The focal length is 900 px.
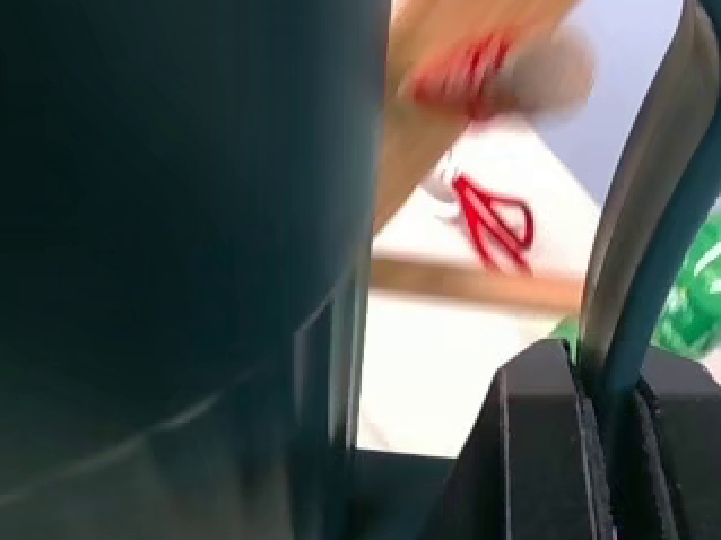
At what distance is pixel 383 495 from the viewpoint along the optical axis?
111mm

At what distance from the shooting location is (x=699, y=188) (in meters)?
0.07

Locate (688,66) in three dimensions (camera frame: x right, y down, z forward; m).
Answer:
(0.026, -0.016, 0.068)

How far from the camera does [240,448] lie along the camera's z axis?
3.08 inches

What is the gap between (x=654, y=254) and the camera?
0.231ft

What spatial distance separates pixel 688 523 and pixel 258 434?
0.04 meters

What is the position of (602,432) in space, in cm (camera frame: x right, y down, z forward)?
(2.2, 1.5, 7.9)

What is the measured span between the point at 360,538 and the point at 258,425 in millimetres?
35

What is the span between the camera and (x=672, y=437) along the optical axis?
0.229 ft

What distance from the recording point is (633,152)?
0.08 m

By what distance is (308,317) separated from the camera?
7.8cm

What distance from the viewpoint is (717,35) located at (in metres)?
0.06

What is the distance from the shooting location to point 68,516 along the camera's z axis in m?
0.07

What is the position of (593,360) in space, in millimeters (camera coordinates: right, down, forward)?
(21, 8, 80)

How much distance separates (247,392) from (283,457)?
1.2 centimetres
